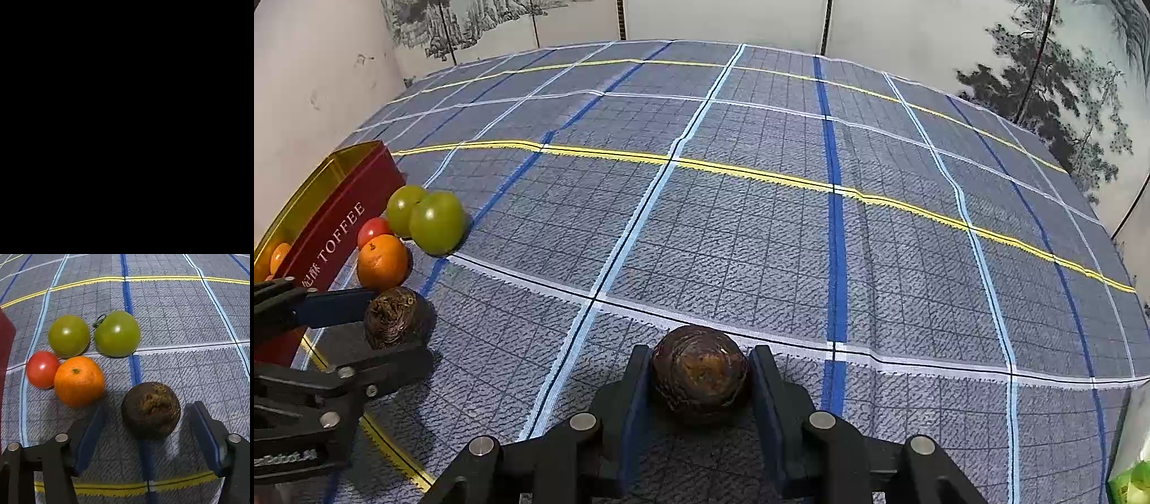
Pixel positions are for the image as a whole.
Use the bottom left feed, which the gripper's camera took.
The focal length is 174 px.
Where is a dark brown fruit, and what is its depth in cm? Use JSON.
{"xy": [151, 410], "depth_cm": 10.1}
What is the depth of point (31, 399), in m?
0.122
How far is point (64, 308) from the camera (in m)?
0.178
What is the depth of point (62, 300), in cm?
18.5
